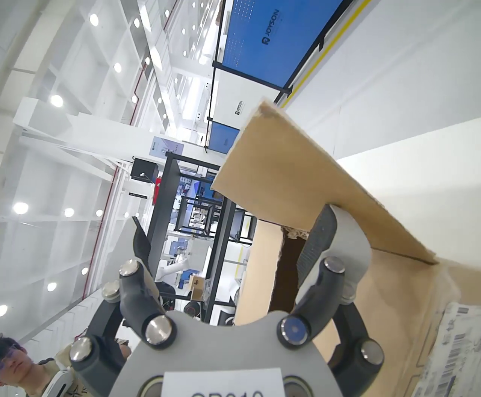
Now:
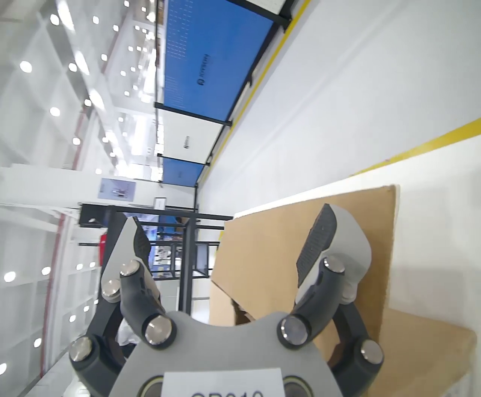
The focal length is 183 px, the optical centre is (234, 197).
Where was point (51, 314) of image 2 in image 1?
[100, 246]
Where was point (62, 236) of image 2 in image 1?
[116, 185]
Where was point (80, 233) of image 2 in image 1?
[130, 185]
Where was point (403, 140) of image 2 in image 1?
out of view
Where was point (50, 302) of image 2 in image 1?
[100, 237]
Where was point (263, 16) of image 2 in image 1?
out of view
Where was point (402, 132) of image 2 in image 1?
out of view
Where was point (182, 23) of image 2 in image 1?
out of view
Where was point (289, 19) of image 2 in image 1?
out of view
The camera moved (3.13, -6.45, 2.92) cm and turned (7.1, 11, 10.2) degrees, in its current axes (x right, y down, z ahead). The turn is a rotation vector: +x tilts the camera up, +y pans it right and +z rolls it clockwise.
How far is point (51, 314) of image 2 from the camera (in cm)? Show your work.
Match in image 1: (100, 246)
Lens distortion: too large to triangulate
Depth ≈ 365.0 cm
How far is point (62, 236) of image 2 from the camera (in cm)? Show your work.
Match in image 1: (116, 185)
Lens distortion: too large to triangulate
Depth ≈ 392.0 cm
